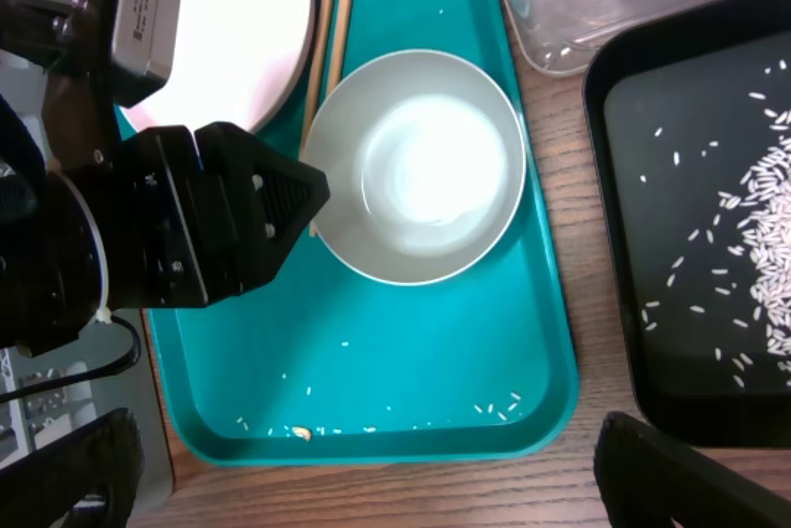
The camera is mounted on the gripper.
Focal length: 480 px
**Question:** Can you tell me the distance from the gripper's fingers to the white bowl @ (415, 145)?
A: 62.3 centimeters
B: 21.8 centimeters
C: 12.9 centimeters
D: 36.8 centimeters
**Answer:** B

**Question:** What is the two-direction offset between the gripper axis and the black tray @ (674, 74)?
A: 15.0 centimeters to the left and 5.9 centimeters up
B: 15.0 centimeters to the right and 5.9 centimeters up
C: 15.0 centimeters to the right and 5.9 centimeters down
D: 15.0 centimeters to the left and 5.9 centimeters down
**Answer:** B

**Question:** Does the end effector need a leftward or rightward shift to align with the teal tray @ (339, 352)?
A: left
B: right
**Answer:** A

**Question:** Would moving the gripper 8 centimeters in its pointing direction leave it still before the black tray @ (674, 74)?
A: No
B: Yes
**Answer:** B

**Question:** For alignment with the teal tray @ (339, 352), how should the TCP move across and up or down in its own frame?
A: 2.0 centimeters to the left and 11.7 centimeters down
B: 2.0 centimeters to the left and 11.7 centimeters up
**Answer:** A

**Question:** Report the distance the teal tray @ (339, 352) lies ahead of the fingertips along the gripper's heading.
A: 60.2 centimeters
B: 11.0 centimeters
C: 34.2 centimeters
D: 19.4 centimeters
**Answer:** D

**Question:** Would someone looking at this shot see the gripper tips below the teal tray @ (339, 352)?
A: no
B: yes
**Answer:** B

